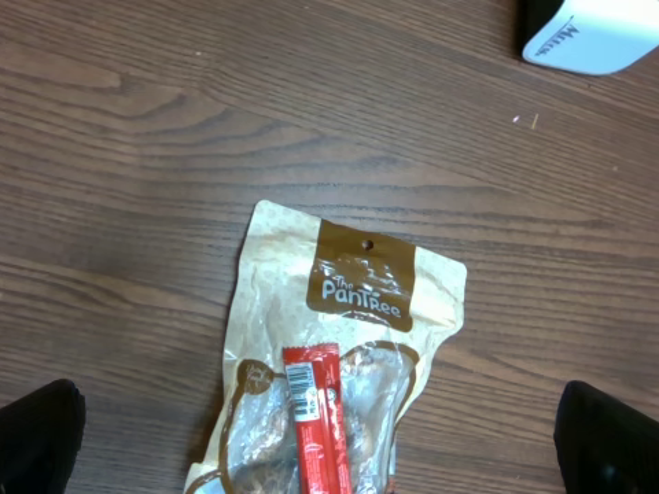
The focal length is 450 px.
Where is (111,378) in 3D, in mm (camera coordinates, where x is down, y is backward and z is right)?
(79, -262, -131)

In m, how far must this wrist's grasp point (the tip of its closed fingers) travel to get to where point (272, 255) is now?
0.185

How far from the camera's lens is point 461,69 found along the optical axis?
1.086 feet

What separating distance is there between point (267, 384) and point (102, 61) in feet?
0.730

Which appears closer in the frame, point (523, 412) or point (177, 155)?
point (177, 155)

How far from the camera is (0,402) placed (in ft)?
0.809

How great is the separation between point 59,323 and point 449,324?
0.799 ft

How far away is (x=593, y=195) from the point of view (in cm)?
35.5

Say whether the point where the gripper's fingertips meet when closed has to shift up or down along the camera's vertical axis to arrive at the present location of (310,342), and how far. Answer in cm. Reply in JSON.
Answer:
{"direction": "down", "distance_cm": 2.3}

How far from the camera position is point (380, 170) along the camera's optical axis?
0.311 metres

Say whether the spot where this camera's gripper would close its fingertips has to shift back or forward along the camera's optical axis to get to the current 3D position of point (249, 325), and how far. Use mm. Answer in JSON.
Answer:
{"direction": "forward", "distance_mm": 173}

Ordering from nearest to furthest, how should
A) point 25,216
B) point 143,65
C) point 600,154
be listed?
point 25,216 → point 143,65 → point 600,154

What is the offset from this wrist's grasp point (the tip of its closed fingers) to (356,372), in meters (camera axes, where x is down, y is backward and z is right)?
(0.044, -0.181, 0.020)

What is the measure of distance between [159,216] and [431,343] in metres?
0.194

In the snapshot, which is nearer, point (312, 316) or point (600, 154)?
point (312, 316)

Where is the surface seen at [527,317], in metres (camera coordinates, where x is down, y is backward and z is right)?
(0.053, -0.335, 0.147)

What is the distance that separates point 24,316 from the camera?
0.826 feet

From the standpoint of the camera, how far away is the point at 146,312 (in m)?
0.269

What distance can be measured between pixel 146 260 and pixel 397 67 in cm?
21.6

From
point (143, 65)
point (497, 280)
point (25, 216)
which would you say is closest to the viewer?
point (25, 216)

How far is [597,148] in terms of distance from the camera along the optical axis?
358mm

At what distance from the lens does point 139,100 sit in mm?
273

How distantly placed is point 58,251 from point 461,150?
0.907ft

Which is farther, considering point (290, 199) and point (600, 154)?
point (600, 154)

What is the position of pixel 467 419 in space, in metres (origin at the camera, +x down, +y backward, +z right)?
(0.123, -0.319, 0.098)

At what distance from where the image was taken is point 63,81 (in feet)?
0.862

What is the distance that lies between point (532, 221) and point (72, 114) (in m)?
0.323
